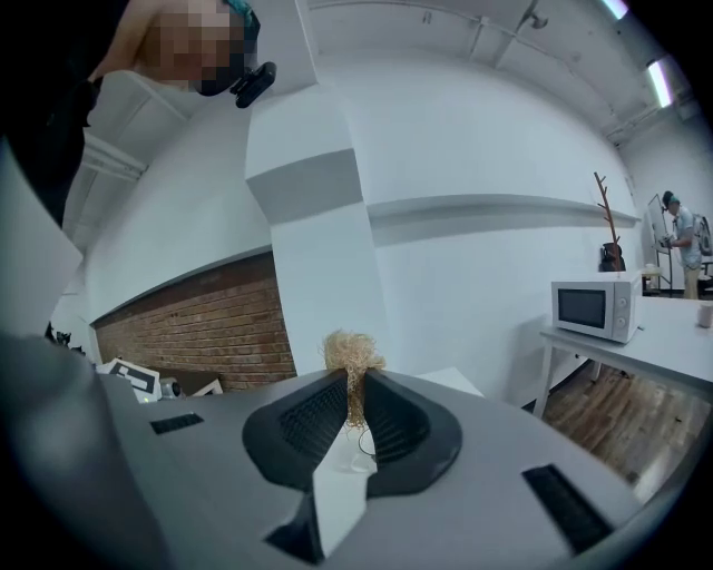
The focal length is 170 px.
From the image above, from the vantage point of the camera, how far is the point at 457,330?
0.75 metres

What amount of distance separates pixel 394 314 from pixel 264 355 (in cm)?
75.8

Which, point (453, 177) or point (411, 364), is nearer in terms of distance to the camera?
point (453, 177)

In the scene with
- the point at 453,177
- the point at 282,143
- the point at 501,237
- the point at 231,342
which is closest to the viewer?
the point at 282,143

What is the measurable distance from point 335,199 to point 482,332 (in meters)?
0.95

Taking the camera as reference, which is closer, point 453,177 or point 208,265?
point 453,177

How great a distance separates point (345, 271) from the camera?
62.7 centimetres

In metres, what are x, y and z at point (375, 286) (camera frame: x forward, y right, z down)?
(0.619, 0.070, 0.007)

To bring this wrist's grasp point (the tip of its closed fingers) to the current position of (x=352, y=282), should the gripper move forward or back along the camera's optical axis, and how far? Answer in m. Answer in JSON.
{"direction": "forward", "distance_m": 0.519}

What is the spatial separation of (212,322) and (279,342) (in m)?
0.51

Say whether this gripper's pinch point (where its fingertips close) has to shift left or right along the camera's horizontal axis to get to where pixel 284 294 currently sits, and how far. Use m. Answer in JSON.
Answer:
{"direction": "left", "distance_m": 0.285}

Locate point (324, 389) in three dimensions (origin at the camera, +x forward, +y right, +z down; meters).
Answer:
(0.081, -0.017, 0.056)

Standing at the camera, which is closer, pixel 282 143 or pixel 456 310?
pixel 282 143

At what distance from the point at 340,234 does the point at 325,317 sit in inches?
12.84

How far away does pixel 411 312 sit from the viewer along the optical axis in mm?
766

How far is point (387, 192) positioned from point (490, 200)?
55.7 cm

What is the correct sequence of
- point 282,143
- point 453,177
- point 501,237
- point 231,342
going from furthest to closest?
point 231,342, point 501,237, point 453,177, point 282,143

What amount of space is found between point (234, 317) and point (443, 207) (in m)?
1.29

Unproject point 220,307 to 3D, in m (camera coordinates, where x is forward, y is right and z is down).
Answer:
(0.861, -0.839, 0.142)

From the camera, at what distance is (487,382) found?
745 millimetres

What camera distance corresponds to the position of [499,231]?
0.73m

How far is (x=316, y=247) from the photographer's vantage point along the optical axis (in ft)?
2.08

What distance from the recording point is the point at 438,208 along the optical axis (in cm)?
73.9

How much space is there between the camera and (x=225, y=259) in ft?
2.45

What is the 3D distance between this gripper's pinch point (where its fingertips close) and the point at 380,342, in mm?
549

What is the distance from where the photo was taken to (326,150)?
18.66 inches

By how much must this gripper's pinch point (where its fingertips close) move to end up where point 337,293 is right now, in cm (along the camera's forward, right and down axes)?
(52.5, -6.9, -2.0)
